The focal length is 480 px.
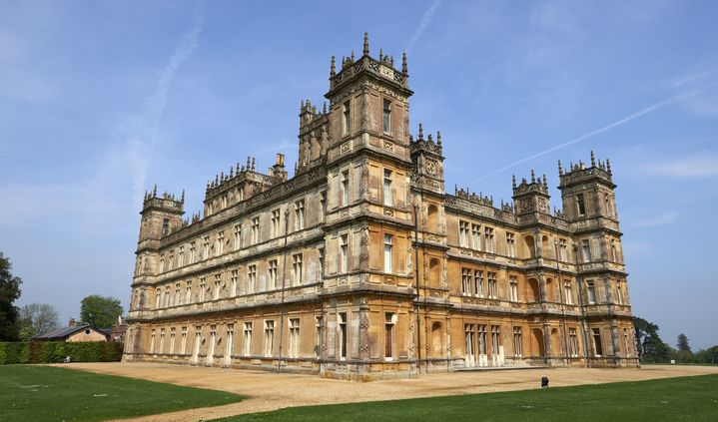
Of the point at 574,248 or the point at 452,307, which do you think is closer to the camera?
the point at 452,307

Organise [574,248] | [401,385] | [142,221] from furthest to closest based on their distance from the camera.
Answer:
[142,221]
[574,248]
[401,385]

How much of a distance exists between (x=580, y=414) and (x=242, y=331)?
88.7ft

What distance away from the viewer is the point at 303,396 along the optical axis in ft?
55.5

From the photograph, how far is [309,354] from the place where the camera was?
28250 millimetres

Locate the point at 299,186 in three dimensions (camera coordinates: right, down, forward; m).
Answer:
(-4.00, -1.67, 32.06)

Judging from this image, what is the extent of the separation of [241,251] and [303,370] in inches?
479

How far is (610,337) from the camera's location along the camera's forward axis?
40.7 metres

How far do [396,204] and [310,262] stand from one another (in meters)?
6.94

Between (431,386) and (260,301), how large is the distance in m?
16.6

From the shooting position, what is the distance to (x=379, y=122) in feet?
89.6

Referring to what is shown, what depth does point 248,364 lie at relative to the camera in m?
33.2

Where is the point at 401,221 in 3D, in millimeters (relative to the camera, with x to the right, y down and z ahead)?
(2374, 607, 26562)

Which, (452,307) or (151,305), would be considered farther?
(151,305)

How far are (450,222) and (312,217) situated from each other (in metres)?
11.0

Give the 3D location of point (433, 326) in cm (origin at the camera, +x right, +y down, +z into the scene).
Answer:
(476, 736, 3052)

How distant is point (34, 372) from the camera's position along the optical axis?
1135 inches

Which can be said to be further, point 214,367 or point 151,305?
point 151,305

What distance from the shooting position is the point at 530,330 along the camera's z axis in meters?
39.7

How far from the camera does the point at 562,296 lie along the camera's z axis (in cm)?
4122

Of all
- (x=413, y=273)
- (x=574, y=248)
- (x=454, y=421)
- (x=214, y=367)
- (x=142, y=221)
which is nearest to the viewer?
(x=454, y=421)

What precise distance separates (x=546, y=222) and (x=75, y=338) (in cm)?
6822

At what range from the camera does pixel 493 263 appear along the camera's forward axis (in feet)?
124
